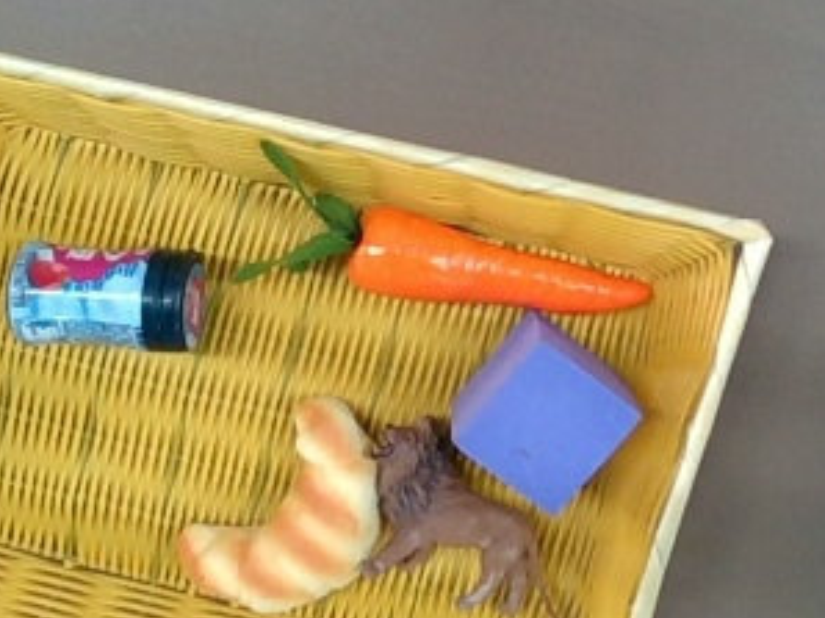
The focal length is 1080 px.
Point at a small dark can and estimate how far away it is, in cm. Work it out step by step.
Position in the image: (106, 297)
Edges: (8, 291), (205, 302)
Size in pixels = sqrt((205 - 8)^2 + (302 - 291)^2) = 197 px
True size ≈ 8.4 cm
Distance from the camera = focal length * true size / size in pixels = 1080 * 8.4 / 197 = 46.1 cm
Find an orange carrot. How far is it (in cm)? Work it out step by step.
Position in the image: (408, 256)
Edges: (329, 227), (649, 292)
Size in pixels = sqrt((649 - 329)^2 + (292 - 227)^2) = 327 px
True size ≈ 15.2 cm
Distance from the camera = focal length * true size / size in pixels = 1080 * 15.2 / 327 = 50.2 cm
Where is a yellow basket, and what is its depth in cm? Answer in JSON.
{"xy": [9, 486], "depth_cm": 53.6}
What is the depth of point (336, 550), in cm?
50.6
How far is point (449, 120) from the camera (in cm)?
51.5
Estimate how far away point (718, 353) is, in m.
0.47
